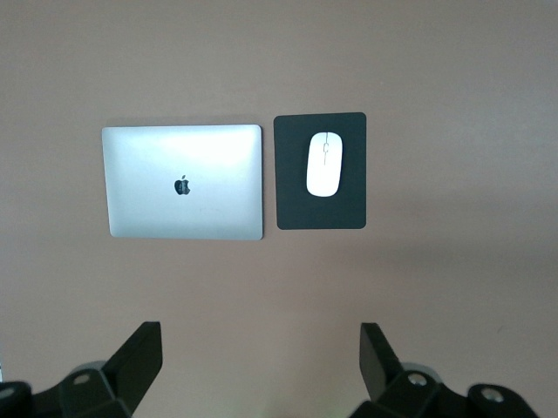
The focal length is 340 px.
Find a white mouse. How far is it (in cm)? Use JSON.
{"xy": [326, 144], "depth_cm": 59.3}
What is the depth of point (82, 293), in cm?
69.9
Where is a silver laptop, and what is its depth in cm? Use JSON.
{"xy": [183, 182], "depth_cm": 63.5}
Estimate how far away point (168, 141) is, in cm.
62.5
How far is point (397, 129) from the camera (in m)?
0.59
